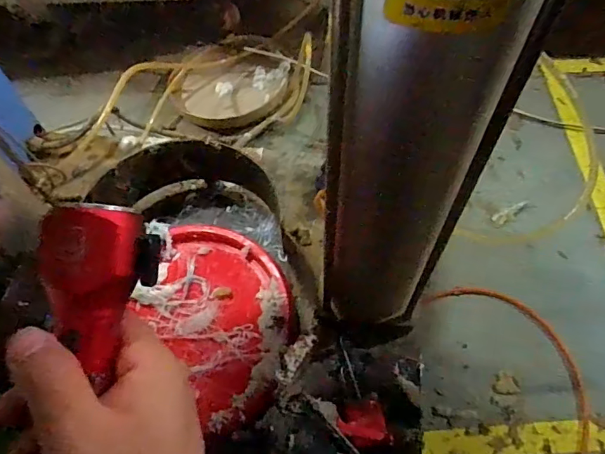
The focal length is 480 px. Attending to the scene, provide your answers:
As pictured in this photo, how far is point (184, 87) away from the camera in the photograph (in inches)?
45.84

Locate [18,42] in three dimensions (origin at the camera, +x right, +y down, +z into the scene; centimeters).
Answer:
(-68.5, -44.5, 115.1)

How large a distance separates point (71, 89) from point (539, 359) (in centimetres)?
125.7

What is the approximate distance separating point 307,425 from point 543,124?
862 millimetres

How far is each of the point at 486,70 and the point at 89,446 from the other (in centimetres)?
28.8

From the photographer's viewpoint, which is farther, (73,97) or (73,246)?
(73,97)

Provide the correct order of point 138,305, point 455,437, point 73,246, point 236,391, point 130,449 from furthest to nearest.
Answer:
1. point 455,437
2. point 138,305
3. point 236,391
4. point 73,246
5. point 130,449

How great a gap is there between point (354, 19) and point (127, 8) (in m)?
1.142

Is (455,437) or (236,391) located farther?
(455,437)

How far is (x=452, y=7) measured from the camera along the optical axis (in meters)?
0.242

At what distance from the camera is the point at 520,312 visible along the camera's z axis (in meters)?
0.858

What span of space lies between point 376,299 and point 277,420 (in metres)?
0.205

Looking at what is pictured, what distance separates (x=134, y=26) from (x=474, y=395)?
3.827 feet

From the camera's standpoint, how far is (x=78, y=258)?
0.738ft

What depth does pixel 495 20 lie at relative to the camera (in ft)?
0.845

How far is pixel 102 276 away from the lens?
0.740ft

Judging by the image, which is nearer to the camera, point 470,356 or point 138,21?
point 470,356

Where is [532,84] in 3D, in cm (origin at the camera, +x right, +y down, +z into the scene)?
(53.4, -33.1, 110.8)

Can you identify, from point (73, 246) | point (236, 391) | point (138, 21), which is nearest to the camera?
point (73, 246)

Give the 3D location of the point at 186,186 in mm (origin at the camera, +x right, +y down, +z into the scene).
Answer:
(-196, -68, 809)

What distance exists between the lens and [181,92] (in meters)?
1.156

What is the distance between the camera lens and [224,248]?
71.8 cm

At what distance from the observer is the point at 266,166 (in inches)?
32.99
